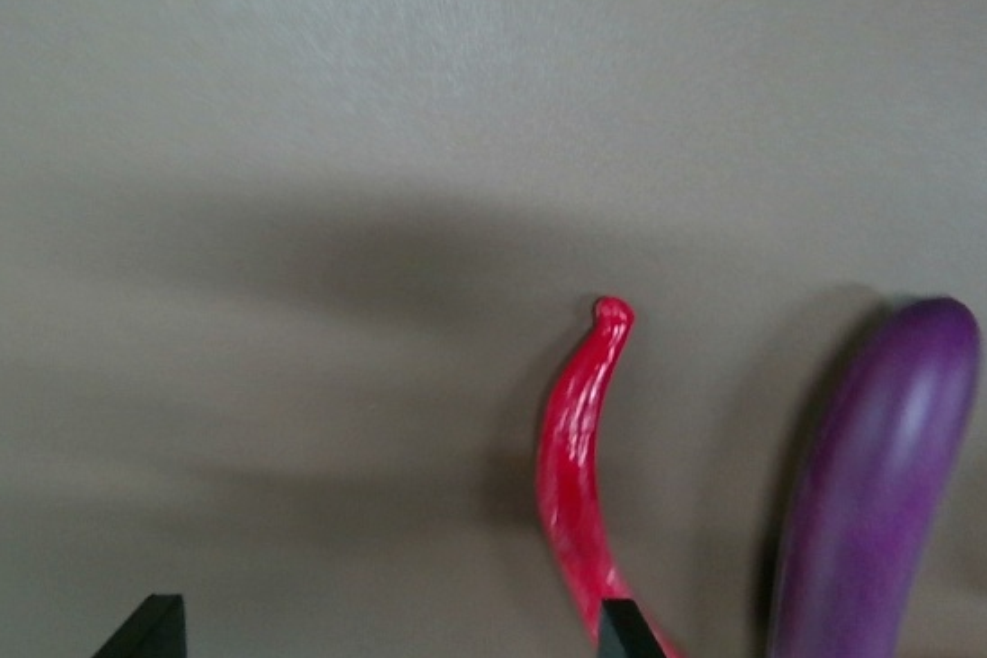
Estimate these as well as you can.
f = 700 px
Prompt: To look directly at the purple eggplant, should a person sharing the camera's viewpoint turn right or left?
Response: right

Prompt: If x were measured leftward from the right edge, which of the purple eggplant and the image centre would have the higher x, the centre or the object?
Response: the centre

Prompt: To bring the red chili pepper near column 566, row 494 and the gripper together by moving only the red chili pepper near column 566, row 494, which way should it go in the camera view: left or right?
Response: left

